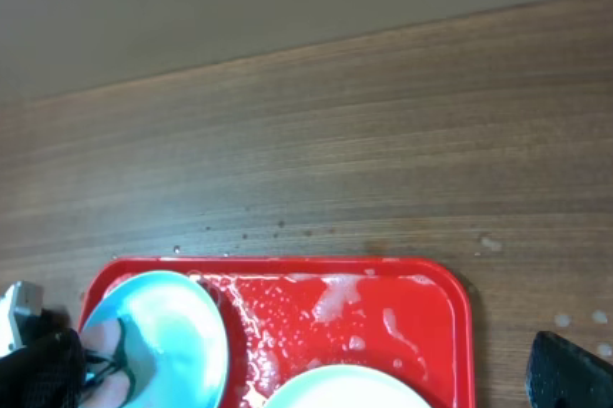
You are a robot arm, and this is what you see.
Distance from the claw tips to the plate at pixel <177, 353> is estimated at 41.5 centimeters.
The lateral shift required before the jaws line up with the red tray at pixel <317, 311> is 0.9 centimeters to the right.
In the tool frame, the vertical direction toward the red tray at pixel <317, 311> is down.
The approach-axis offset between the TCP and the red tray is 27.3 centimeters.
